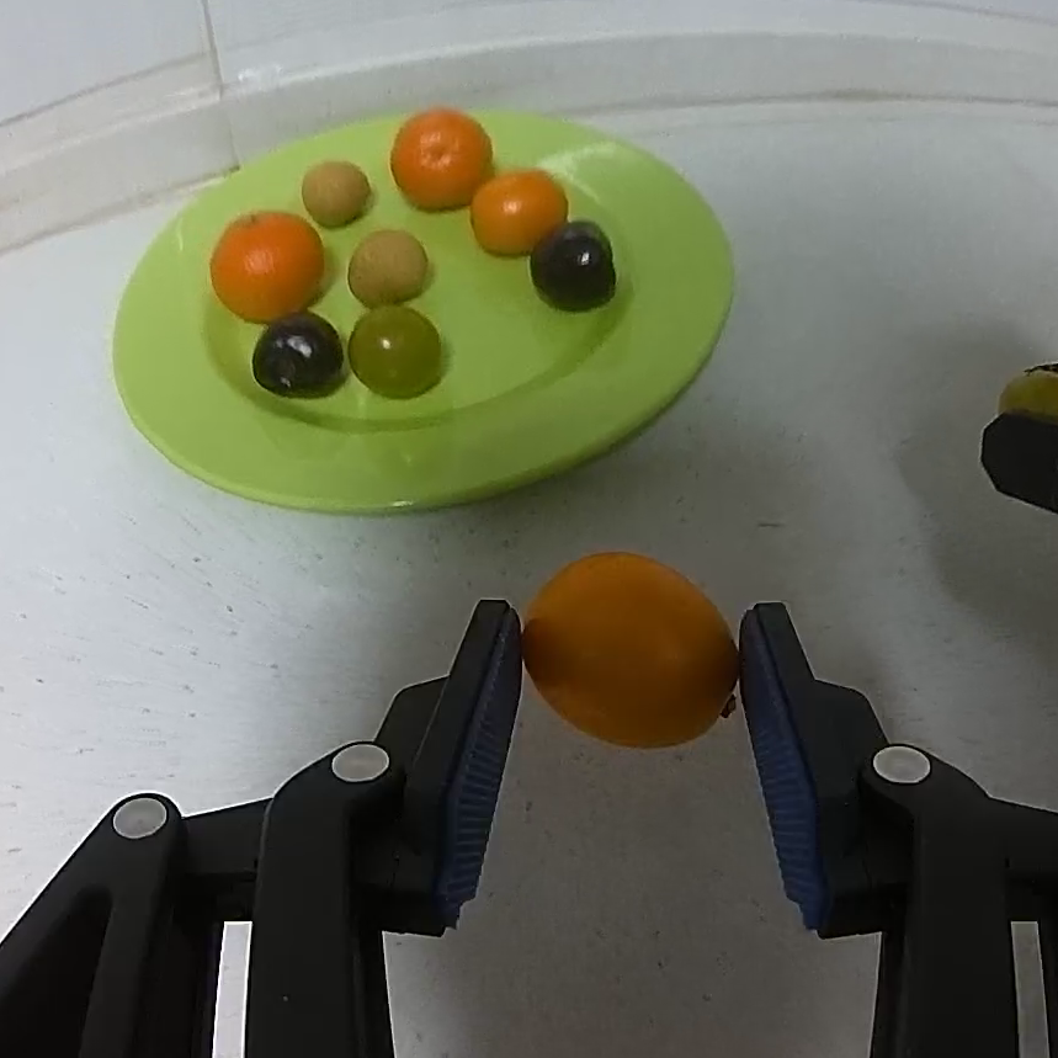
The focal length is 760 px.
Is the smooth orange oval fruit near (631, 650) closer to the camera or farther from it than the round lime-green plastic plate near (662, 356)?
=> Closer.
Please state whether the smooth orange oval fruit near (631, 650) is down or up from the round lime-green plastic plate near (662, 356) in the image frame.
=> Down.
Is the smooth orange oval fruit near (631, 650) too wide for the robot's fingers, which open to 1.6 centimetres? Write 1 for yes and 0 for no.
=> 1
